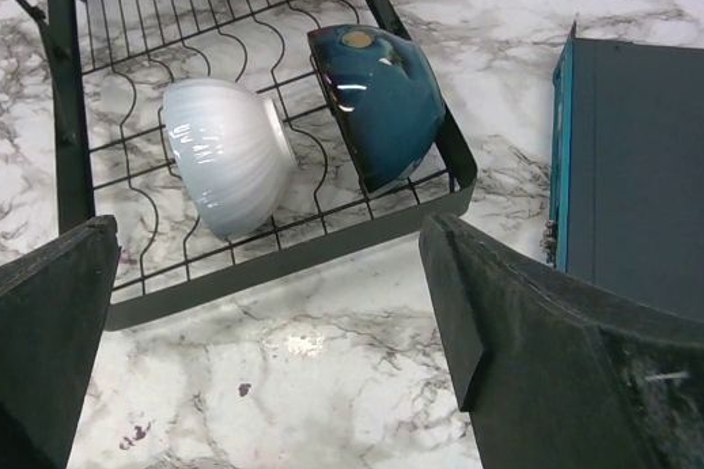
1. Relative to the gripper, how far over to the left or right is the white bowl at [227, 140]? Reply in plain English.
The off-center distance of the white bowl at [227, 140] from the gripper centerline is 3.4 cm to the left.
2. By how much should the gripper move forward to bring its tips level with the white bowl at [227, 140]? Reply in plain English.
Along the gripper's pointing direction, the white bowl at [227, 140] lies ahead of the fingertips by 14.0 cm.
